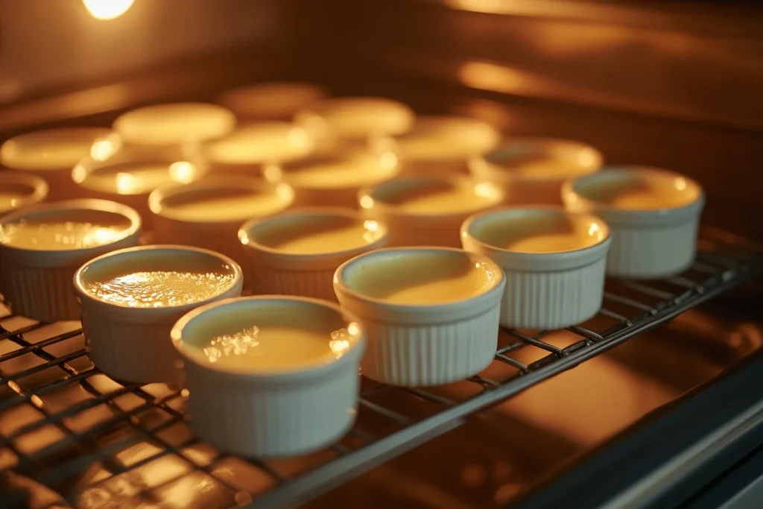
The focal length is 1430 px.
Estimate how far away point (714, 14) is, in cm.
91.3
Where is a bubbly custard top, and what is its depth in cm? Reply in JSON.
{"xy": [273, 338], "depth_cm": 70.4}
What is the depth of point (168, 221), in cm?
87.6
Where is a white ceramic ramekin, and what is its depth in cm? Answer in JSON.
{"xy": [271, 390], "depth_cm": 64.6}
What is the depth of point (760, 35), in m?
0.893
